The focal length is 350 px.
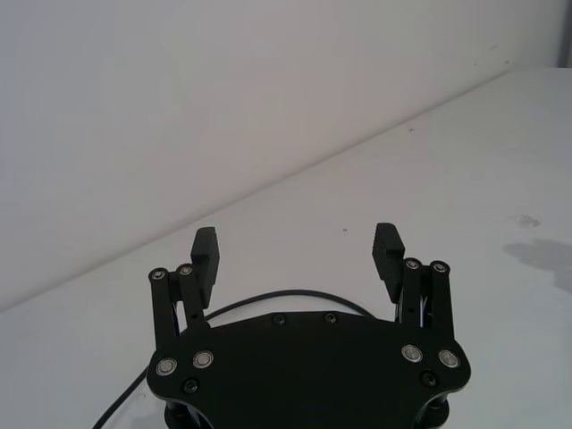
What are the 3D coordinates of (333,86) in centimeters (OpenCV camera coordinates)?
(7.0, -19.4, 51.7)

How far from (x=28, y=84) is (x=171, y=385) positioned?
39.2 cm

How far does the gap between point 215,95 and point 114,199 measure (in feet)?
0.61

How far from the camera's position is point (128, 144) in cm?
42.5

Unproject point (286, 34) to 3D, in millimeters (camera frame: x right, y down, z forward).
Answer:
(0, -236, 450)

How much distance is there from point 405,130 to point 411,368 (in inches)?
21.40

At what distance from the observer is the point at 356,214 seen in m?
0.42

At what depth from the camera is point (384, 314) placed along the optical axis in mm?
295

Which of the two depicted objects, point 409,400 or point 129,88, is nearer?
point 409,400

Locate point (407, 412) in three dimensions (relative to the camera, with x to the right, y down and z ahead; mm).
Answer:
(30, 49, 88)

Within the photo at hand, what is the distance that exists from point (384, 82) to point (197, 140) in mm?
308

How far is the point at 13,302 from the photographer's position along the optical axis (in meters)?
0.45

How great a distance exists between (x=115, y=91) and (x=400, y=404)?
421 millimetres

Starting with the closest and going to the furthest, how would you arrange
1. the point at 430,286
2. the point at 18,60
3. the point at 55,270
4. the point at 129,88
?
the point at 430,286
the point at 18,60
the point at 129,88
the point at 55,270

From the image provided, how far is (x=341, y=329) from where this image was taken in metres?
0.11

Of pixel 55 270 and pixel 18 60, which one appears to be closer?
pixel 18 60

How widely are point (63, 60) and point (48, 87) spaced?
3.2 cm

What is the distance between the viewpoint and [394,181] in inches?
18.13

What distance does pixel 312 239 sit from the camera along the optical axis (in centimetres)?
40.3

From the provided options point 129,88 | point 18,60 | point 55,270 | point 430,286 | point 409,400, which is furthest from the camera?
point 55,270

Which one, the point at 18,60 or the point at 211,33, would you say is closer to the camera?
the point at 18,60

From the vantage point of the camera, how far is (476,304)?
0.922 feet

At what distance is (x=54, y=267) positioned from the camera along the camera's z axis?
0.45 m
